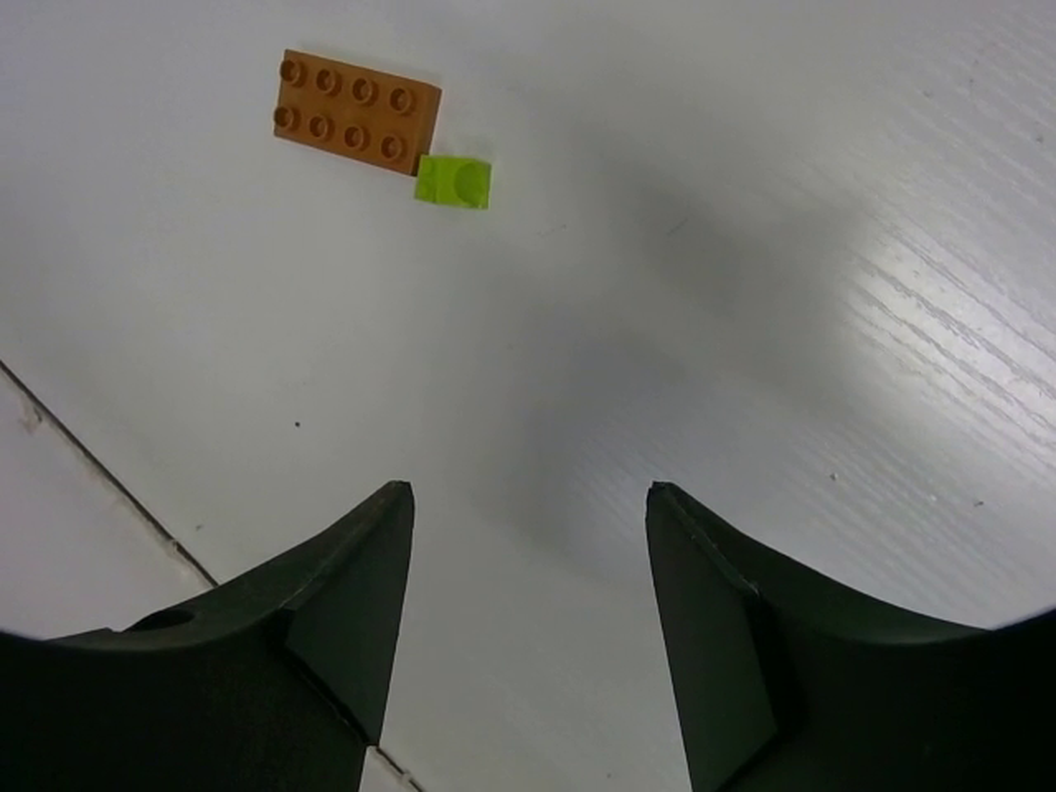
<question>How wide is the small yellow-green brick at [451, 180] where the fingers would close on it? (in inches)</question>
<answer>0.7 in</answer>
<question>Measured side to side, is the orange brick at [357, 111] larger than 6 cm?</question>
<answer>no</answer>
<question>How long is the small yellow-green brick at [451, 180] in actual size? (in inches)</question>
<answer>1.0 in</answer>
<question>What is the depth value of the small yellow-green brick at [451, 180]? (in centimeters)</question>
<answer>22.2 cm</answer>
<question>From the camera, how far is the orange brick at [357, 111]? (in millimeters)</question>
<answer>233 mm</answer>
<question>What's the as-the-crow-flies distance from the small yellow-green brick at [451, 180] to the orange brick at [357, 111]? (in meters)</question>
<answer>0.048 m</answer>
